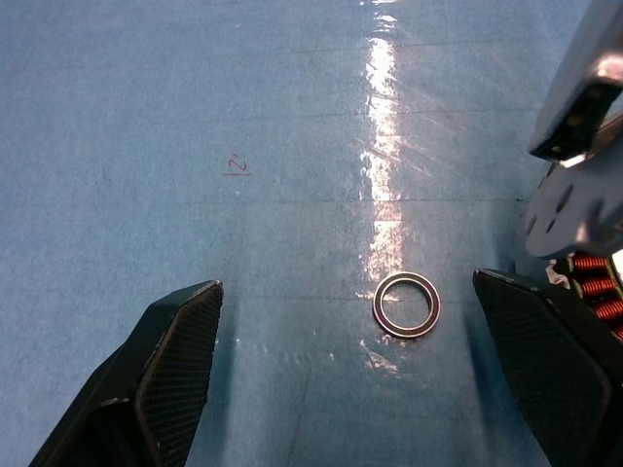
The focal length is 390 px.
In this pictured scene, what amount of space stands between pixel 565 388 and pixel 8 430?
0.525 feet

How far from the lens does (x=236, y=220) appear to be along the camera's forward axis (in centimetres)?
14.4

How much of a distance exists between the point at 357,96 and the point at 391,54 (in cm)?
2.7

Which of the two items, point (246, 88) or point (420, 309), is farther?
point (246, 88)

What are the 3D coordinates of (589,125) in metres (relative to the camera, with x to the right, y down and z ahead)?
(0.052, -0.021, 0.072)

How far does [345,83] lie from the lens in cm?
16.2

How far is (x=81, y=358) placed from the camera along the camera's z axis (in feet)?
0.427

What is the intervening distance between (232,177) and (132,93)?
74 millimetres

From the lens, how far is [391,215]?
0.446 feet

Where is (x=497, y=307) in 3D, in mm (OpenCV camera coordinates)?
(45, 17, 94)

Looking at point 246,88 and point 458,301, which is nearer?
point 458,301

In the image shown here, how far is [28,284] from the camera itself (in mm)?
145

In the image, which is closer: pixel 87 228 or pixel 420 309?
pixel 420 309

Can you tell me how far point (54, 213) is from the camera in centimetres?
15.6

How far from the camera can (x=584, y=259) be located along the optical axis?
0.100 meters

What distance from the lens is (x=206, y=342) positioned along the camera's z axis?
9.2 centimetres

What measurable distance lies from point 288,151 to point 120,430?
11.5 cm

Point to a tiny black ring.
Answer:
[407,303]
